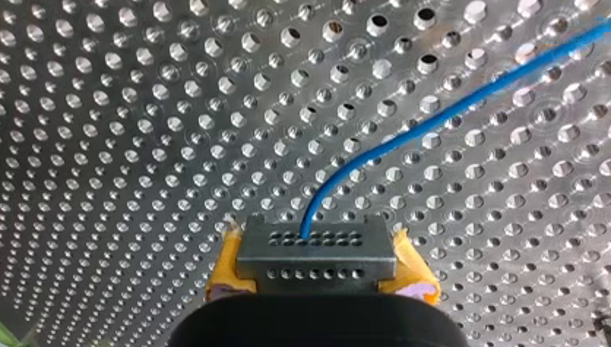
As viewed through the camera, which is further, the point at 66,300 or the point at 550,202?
the point at 66,300

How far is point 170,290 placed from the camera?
36.0 cm

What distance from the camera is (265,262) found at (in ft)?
0.392

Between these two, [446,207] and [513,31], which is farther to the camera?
[446,207]

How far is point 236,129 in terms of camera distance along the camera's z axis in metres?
0.245

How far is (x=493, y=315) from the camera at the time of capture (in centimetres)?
28.6

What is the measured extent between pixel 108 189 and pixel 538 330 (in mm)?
300

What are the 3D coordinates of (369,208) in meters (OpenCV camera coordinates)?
(0.037, 0.021, 0.257)

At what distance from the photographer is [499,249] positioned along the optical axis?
25.2 cm

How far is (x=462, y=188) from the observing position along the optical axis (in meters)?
0.233

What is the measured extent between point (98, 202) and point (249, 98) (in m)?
0.152

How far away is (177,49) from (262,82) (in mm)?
45

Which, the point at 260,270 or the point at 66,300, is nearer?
the point at 260,270

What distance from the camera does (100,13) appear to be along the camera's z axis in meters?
0.223

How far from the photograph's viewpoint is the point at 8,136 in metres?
0.293

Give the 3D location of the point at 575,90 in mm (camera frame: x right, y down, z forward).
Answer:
(116, -36, 190)

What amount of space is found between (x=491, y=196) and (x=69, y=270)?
0.340m

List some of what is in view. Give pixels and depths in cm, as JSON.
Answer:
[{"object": "perforated table", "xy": [142, 144], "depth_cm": 27.1}]
